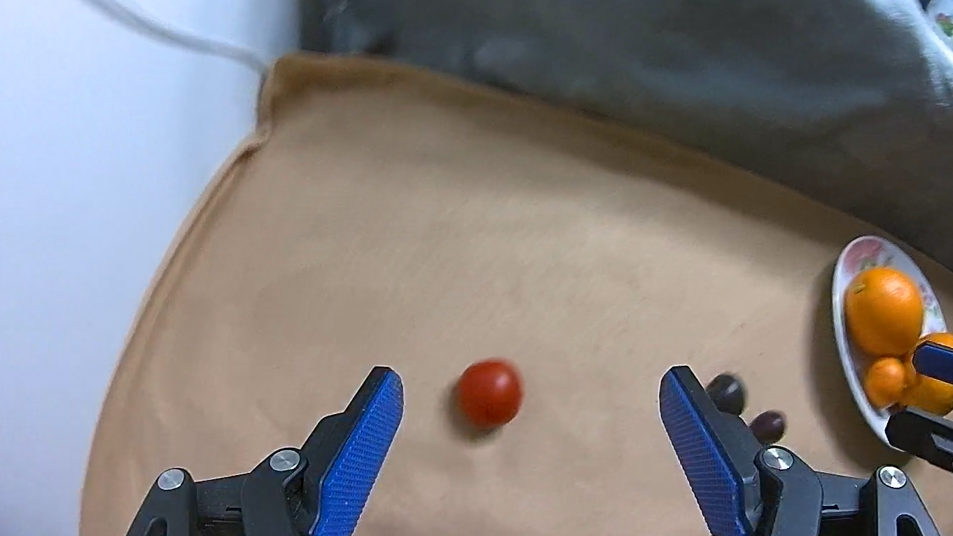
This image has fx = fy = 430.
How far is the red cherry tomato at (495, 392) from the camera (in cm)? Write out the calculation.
Real span ≈ 3.1 cm
Edge pixels: (457, 400), (521, 388)
Apparent span = √((521 - 457)² + (400 - 388)²) = 65 px
Depth = focal length × real span / apparent span = 430 × 3.1 / 65 = 20.5 cm
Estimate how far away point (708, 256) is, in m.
0.276
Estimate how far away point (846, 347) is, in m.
0.243
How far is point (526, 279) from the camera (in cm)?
24.6
